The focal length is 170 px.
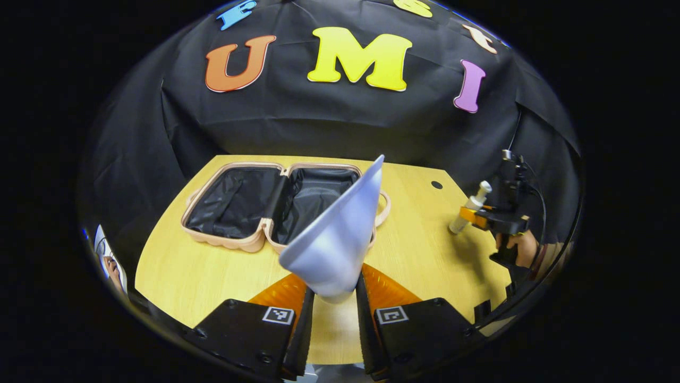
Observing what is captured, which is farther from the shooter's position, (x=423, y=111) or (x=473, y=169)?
(x=473, y=169)

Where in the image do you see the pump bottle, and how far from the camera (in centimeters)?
[477,199], 31.1 centimeters

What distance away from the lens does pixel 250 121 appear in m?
0.509

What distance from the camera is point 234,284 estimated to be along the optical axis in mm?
245

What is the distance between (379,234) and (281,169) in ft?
1.116

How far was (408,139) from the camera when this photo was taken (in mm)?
583

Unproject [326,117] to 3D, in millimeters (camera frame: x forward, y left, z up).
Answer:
(523, 42, 294)

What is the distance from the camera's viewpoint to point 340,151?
63.2cm

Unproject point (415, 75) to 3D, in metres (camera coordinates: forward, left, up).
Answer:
(0.400, -0.265, 0.464)

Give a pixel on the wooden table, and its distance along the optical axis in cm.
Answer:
(425, 249), 36.9 cm

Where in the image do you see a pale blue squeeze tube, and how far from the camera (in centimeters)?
[337, 236], 7.1 centimeters

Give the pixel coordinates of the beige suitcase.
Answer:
[255,205]

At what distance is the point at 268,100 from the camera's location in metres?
0.465

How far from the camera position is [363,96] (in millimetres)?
471

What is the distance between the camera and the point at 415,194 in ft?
1.771

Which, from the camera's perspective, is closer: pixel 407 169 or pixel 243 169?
pixel 243 169

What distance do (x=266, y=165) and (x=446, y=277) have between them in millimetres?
615

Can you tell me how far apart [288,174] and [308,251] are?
417 mm

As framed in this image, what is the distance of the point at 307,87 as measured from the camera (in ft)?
1.462

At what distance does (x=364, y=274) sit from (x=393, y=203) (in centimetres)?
40.4

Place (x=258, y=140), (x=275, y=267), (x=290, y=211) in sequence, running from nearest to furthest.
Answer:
(x=275, y=267) < (x=290, y=211) < (x=258, y=140)
